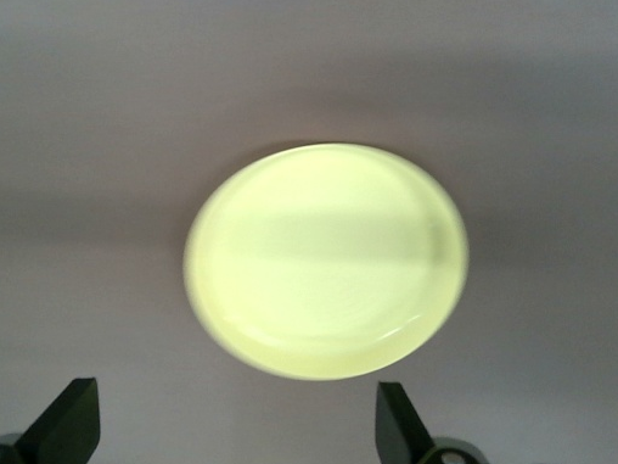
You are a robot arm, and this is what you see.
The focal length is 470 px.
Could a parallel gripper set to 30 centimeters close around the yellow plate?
Yes
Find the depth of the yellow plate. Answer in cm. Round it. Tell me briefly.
About 32 centimeters.
